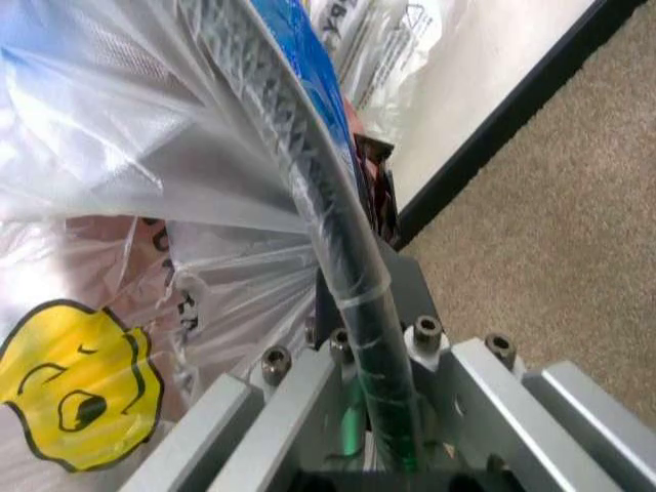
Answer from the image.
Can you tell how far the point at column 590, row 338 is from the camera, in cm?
35.1 cm
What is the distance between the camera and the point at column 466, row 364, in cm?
7.8 cm
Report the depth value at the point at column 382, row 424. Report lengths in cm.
8.5 cm
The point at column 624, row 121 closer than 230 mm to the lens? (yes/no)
no
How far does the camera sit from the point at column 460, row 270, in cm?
49.2 cm
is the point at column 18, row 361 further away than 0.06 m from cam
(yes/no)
yes
